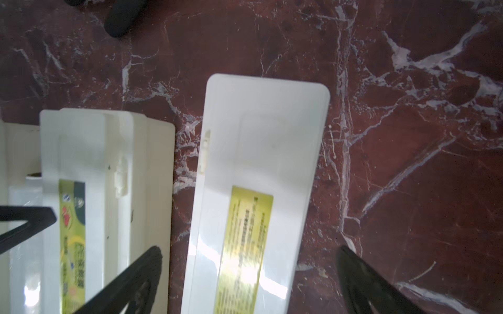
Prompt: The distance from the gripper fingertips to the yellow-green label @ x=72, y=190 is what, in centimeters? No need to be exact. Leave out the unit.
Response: 18

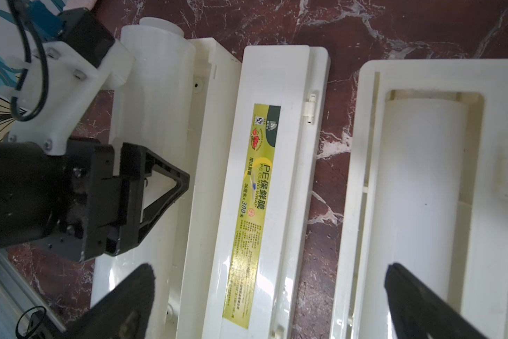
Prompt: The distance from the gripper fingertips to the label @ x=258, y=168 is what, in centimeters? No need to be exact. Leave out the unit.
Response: 15

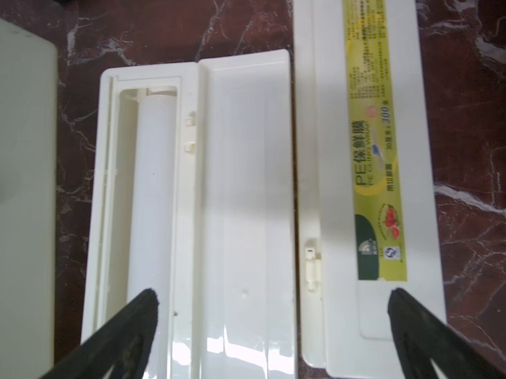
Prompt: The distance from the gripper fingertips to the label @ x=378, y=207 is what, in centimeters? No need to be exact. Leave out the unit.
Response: 10

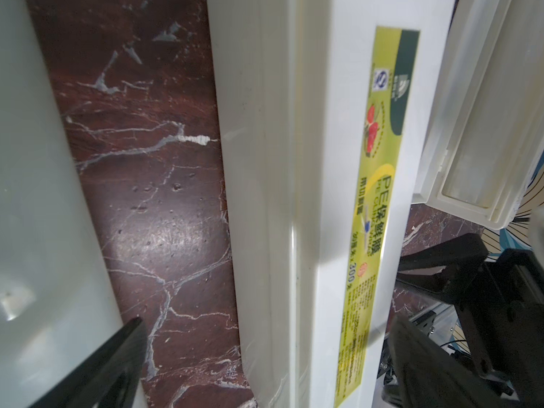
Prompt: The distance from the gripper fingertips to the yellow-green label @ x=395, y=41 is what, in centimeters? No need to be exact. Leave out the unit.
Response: 11

